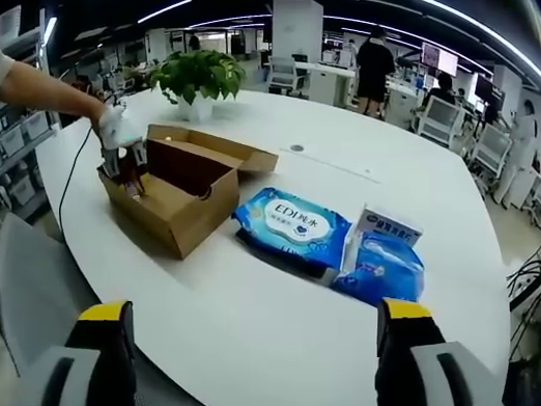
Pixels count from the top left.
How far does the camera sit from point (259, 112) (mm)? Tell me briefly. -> From where the picture was taken, point (259, 112) is about 869 mm away.
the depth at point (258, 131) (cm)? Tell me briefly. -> The depth of point (258, 131) is 70.7 cm.
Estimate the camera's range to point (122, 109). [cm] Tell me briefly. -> The camera sees point (122, 109) at a depth of 27.4 cm.
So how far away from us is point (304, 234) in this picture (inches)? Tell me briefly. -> Relative to the camera, point (304, 234) sits at a depth of 12.8 in.
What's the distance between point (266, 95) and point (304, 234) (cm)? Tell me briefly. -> A string stretched from point (266, 95) to point (304, 234) would measure 103.6 cm.
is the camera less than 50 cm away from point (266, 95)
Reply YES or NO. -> NO.
